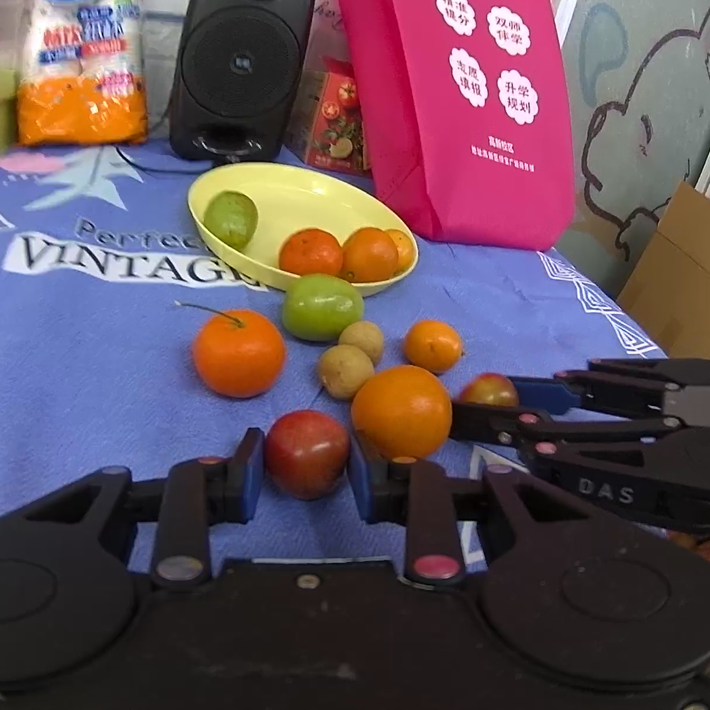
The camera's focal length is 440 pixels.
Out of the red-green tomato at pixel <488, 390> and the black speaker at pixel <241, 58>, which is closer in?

red-green tomato

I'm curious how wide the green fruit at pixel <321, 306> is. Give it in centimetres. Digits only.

4.4

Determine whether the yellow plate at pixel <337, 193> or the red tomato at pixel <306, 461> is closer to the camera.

red tomato

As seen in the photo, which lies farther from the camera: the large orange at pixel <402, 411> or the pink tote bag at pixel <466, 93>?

pink tote bag

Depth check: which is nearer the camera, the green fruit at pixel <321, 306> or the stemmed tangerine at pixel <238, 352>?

stemmed tangerine

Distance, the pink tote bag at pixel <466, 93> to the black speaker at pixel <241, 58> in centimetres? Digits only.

23.7

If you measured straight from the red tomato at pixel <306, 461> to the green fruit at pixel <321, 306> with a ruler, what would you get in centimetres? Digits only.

10.7

